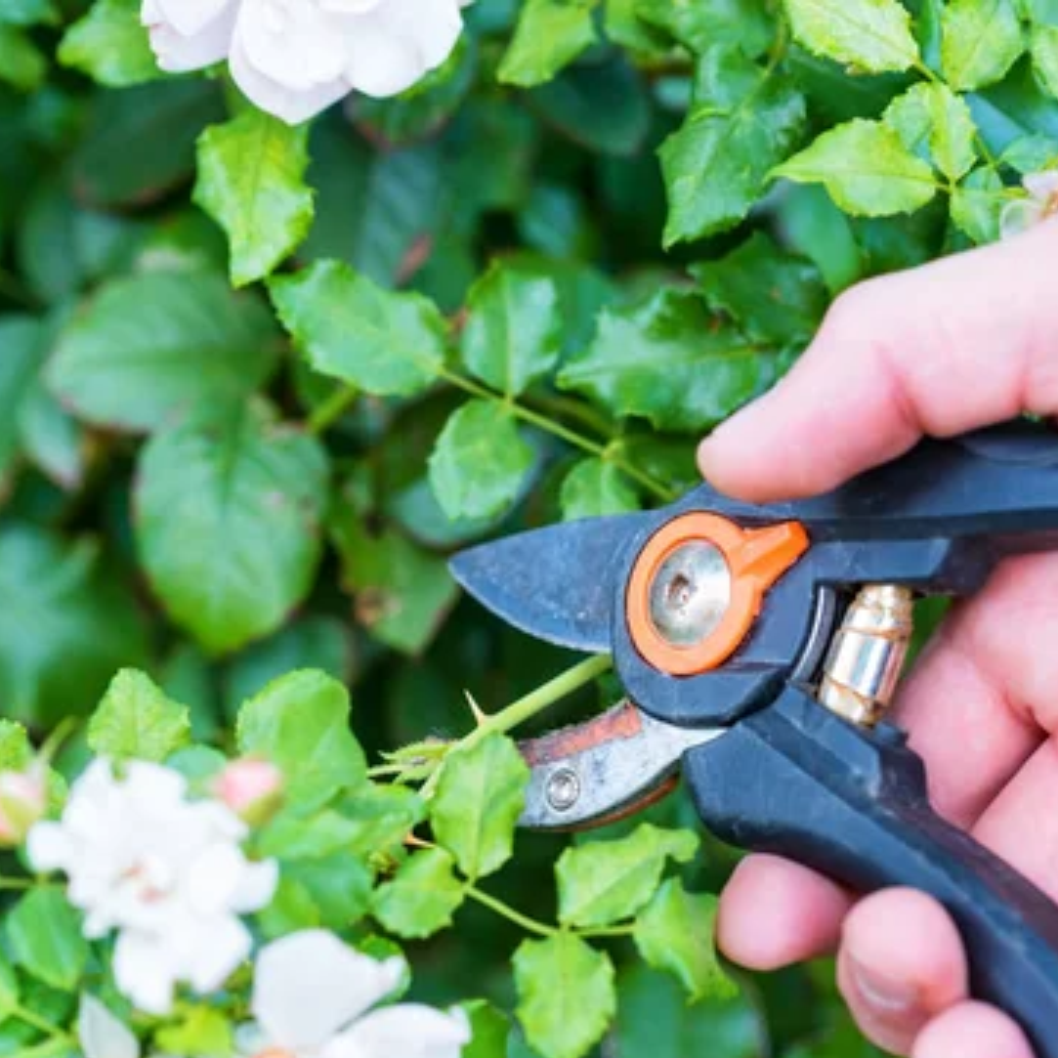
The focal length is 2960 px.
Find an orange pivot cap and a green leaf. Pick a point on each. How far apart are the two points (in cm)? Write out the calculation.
Orange pivot cap: pixel (704, 587), depth ~ 52.6 cm
Green leaf: pixel (230, 523), depth ~ 62.0 cm
Difference in the image plane ~ 10.0 cm
Depth difference = 62.0 - 52.6 = 9.4 cm
Distance = sqrt(difference in the image plane**2 + depth difference**2) = sqrt(10.0**2 + 9.4**2) = 13.7 cm
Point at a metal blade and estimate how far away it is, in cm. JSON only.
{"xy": [555, 578], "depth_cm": 55.0}
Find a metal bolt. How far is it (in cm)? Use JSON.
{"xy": [690, 593], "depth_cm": 52.7}
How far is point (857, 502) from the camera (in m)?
0.52
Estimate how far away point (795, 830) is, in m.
0.51
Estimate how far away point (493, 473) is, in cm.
56.0
